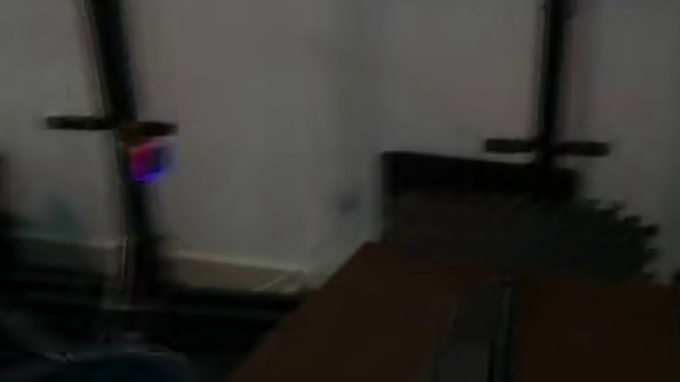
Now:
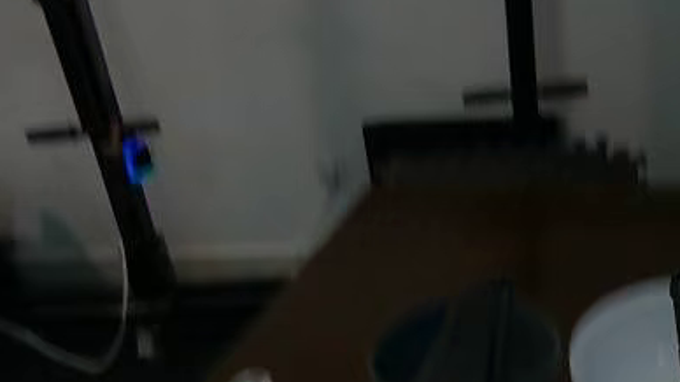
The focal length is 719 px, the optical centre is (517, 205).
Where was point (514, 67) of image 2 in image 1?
[539, 120]
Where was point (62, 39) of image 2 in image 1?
[94, 33]
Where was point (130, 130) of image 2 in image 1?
[148, 128]
